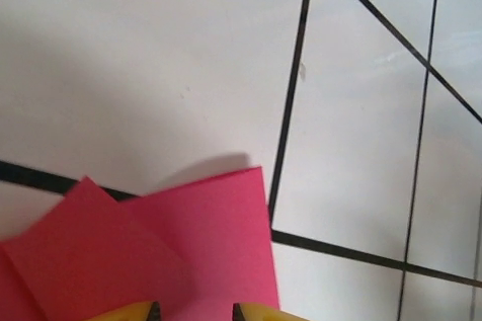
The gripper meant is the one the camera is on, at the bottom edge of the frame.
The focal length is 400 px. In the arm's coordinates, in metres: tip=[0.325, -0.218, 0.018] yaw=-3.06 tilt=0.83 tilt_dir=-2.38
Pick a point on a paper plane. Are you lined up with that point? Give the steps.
Paper plane: pixel (203, 253)
Spot straight below the gripper: (172, 310)
Error right in the picture ~ 0.010 m
Error up in the picture ~ 0.013 m
Picture right, in the arm's axes = (cos(yaw), sin(yaw)) = (cos(-3.06), sin(-3.06)) = (-0.997, -0.082)
Picture up, in the arm's axes = (-sin(yaw), cos(yaw)) = (0.082, -0.997)
Move = error right * picture right + error up * picture up = 0.010 * (-0.997, -0.082) + 0.013 * (0.082, -0.997) = (-0.009, -0.014) m
New position = tip + move = (0.325, -0.218) + (-0.009, -0.014) = (0.316, -0.232) m
Distance to move = sqrt((-0.009)**2 + (-0.014)**2) = 0.017 m
Lined up (within 0.02 m)? 0.017 < 0.02, so yes
